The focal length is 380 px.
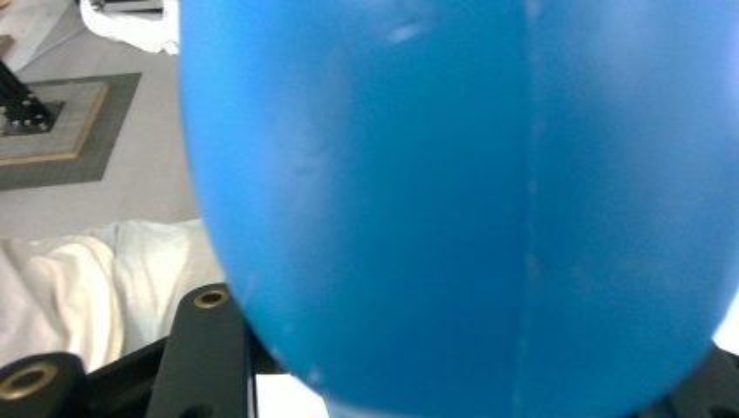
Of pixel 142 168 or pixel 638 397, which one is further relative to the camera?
pixel 142 168

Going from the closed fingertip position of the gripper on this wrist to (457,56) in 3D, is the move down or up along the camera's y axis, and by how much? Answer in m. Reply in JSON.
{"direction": "up", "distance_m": 0.025}

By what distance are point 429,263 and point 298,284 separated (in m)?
0.021

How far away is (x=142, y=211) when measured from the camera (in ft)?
3.669

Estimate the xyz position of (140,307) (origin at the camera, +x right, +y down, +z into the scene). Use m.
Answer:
(-0.254, 0.110, 0.418)

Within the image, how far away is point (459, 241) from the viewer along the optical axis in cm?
5.1

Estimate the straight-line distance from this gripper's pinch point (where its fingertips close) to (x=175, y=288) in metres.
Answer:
0.408

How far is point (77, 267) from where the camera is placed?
40.0cm

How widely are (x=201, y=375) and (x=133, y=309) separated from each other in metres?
0.431

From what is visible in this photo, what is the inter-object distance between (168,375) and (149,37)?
1912 millimetres

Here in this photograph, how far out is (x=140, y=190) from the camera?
1164 millimetres

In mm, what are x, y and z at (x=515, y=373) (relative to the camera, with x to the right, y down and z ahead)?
(22, 25, 57)

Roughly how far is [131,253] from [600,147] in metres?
0.508

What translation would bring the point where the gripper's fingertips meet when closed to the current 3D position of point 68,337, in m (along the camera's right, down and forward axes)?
(-0.292, 0.115, 0.242)

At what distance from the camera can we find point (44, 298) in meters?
0.363

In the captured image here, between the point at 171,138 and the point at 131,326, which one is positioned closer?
the point at 131,326

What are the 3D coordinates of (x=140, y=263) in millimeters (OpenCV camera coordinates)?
(-265, 65, 437)

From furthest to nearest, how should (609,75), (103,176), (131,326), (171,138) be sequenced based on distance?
(171,138) → (103,176) → (131,326) → (609,75)

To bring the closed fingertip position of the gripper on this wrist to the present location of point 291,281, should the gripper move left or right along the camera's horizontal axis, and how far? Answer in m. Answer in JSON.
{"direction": "left", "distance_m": 0.021}

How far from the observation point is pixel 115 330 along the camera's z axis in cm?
39.0

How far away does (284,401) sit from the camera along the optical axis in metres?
0.249

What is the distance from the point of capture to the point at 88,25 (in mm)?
1662

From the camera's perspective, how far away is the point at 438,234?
0.168ft

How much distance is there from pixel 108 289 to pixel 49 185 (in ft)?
3.551

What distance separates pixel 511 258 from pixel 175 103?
1594 mm

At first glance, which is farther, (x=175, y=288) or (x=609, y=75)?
(x=175, y=288)

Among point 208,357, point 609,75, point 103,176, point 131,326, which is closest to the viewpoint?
point 609,75
